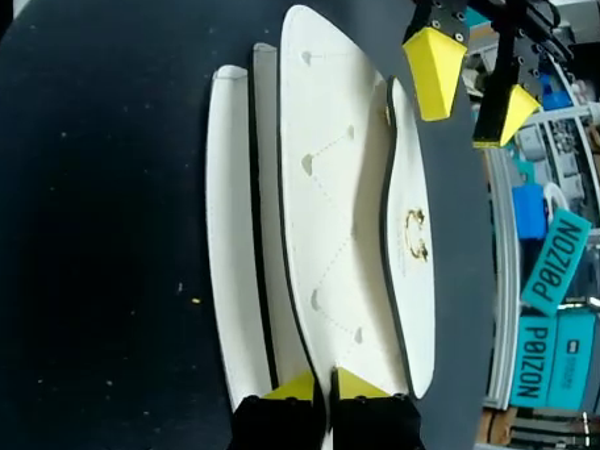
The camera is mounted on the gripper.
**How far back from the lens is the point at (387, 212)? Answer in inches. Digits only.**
4.8

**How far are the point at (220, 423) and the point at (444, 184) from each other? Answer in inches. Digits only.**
13.5

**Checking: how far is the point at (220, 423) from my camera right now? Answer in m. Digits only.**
0.114

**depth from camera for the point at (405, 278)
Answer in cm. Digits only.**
12.9

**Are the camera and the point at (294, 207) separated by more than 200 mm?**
no

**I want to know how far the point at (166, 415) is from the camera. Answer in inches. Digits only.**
3.9

